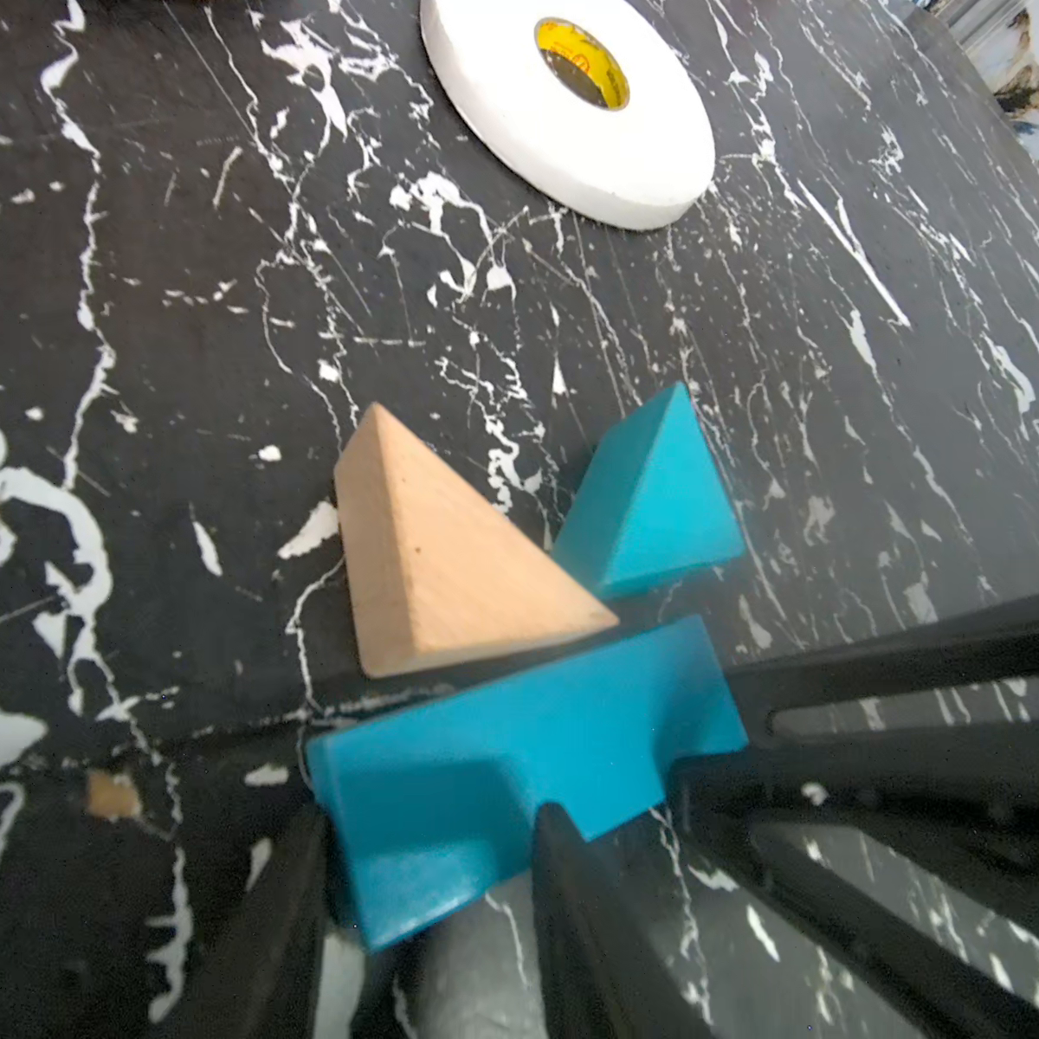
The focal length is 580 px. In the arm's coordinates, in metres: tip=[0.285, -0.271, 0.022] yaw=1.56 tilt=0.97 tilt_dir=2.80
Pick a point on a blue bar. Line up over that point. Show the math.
Blue bar: pixel (529, 738)
Where the gripper would land: (436, 834)
Gap right in the picture ≈ 0.010 m
Gap up in the picture ≈ 0.013 m
Picture right, in the arm's axes = (cos(yaw), sin(yaw)) = (cos(1.56), sin(1.56)) = (0.011, 1.000)
Picture up, in the arm's axes = (-sin(yaw), cos(yaw)) = (-1.000, 0.011)
Move = gap right * picture right + gap up * picture up = 0.010 * (0.011, 1.000) + 0.013 * (-1.000, 0.011) = (-0.013, 0.010) m
Goal = tip + move = (0.285, -0.271) + (-0.013, 0.010) = (0.272, -0.261) m
Distance to move = sqrt((-0.013)^2 + 0.010^2) = 0.016 m
Lined up already (within 0.02 m)? 0.016 < 0.02, so yes
